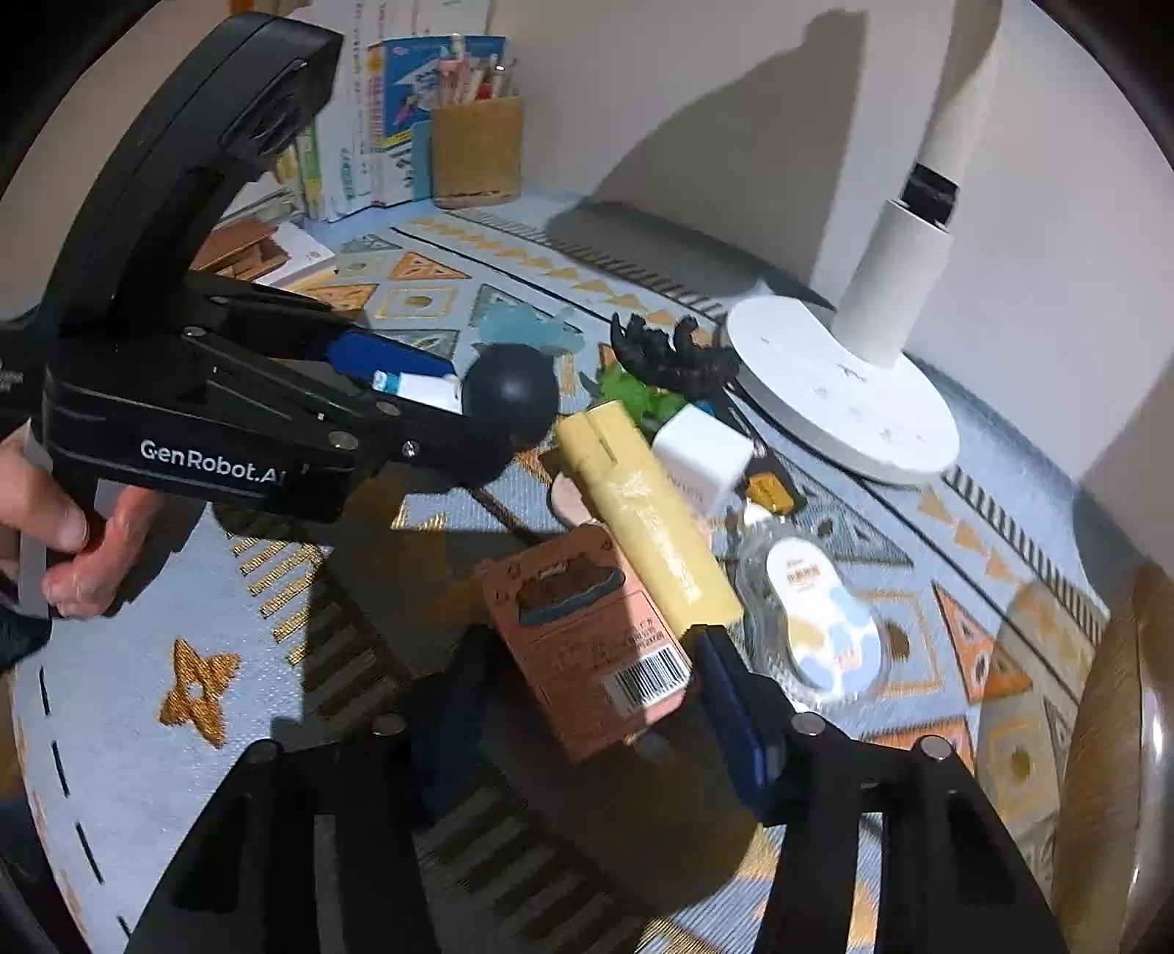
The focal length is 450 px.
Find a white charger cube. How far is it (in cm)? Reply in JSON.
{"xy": [701, 450], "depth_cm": 14.4}
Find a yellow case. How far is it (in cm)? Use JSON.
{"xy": [646, 515], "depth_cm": 12.9}
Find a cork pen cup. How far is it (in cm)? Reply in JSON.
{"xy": [477, 152], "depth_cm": 31.9}
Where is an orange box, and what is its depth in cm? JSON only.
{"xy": [588, 639], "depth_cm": 10.9}
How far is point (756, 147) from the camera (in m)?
0.241
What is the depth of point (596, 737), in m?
0.098
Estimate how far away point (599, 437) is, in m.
0.139
